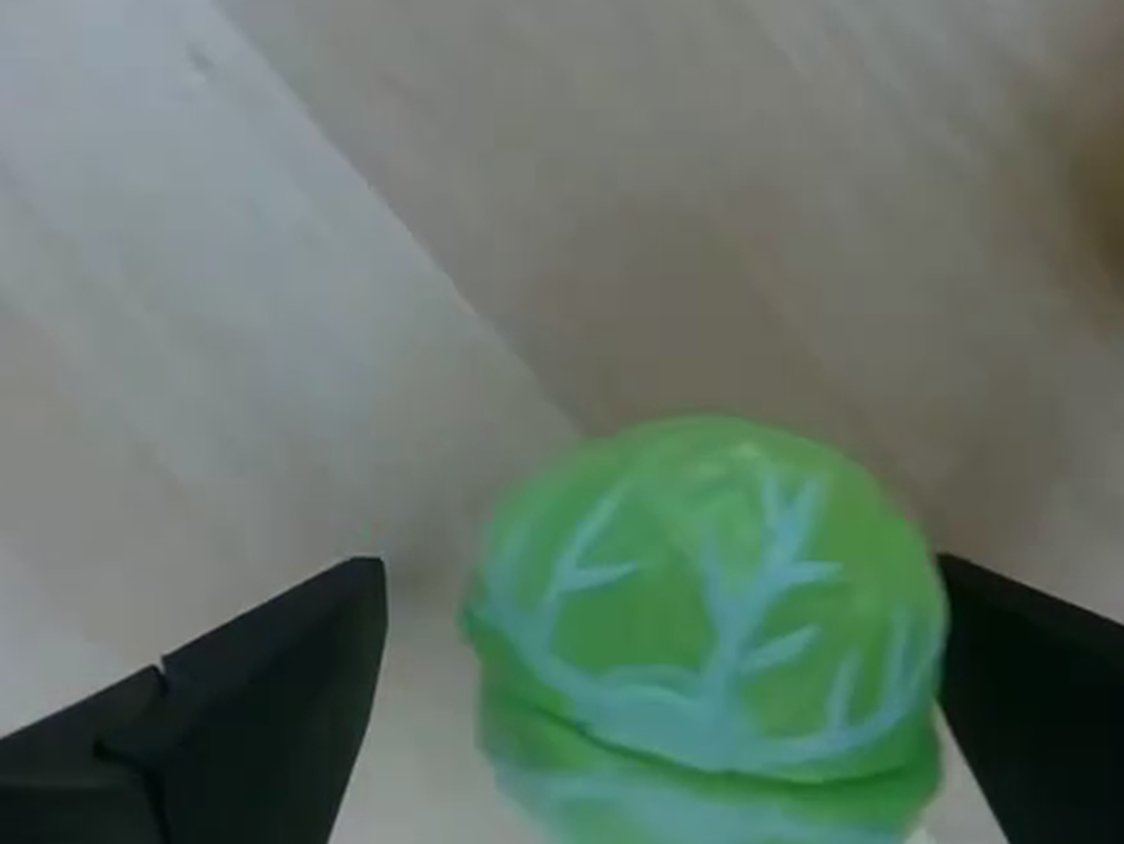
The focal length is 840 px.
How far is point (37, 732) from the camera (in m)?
0.063
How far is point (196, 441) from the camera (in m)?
0.110
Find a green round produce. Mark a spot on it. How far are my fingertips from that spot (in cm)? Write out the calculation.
Where the fingertips would meet: at (660, 602), depth ~ 11.0 cm
Green round produce: at (711, 557), depth ~ 7.3 cm
Forward = object depth - fingertip depth = 7.3 - 11.0 = -3.7 cm
Right of the fingertips ~ 0.1 cm
Down from the fingertips ~ -1.0 cm
Straight-line distance = sqrt(forward**2 + right**2 + down**2) = sqrt((-3.7)**2 + 0.1**2 + (-1.0)**2) = 3.8 cm
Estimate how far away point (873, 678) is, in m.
0.073
